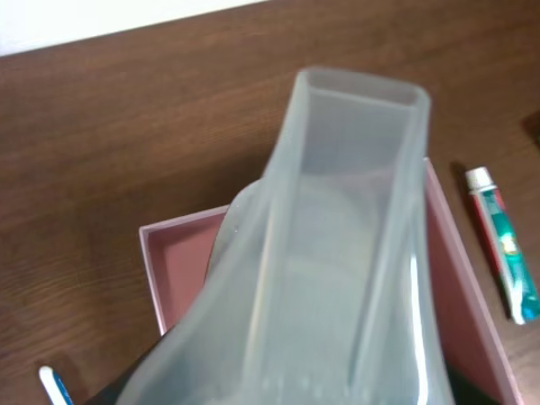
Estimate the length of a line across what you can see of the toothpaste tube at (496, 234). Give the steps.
Physical size ≈ 14.5 cm
Endpoints: (471, 169), (530, 319)
Size in pixels = √((530 − 471)² + (319 − 169)²) = 161 px
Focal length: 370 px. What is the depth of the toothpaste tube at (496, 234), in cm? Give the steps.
Distance from the camera = focal length × physical size ÷ size in pixels = 370 × 14.5 ÷ 161 = 33.3 cm
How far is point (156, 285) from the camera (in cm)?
20.7
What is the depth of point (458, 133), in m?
0.376
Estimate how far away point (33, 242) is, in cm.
28.2
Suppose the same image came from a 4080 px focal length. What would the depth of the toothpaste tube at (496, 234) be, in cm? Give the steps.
Distance from the camera = focal length × physical size ÷ size in pixels = 4080 × 14.5 ÷ 161 = 367.5 cm
